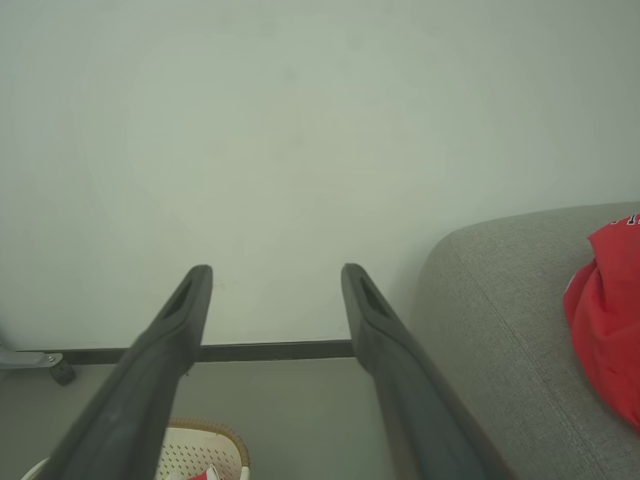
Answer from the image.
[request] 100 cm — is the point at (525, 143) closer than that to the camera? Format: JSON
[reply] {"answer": true}
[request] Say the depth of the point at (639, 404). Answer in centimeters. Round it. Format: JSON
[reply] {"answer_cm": 19}
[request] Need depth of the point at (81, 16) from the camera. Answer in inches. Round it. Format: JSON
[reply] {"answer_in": 18}
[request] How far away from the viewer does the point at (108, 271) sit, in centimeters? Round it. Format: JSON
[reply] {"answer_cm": 65}
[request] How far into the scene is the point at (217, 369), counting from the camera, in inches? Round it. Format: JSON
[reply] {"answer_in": 28}
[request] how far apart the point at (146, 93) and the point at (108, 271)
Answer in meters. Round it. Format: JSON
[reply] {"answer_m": 0.37}
